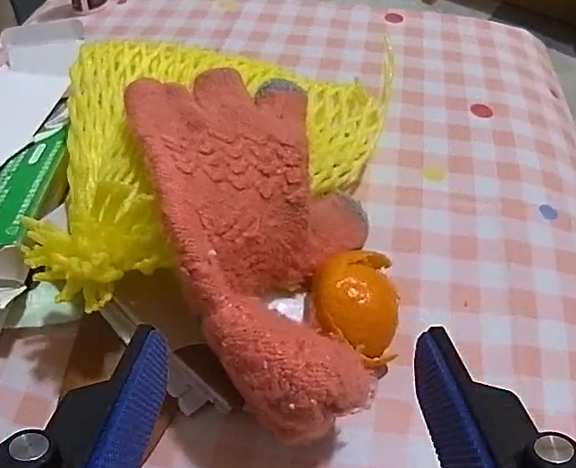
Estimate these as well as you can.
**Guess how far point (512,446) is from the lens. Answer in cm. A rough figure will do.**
7 centimetres

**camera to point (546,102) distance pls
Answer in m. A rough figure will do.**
0.35 metres

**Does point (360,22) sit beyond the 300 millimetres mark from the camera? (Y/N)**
Y

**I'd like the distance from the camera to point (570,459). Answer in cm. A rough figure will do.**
7 centimetres

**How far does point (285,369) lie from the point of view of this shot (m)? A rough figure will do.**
0.15 metres

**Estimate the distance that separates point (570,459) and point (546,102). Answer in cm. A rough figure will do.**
34 centimetres

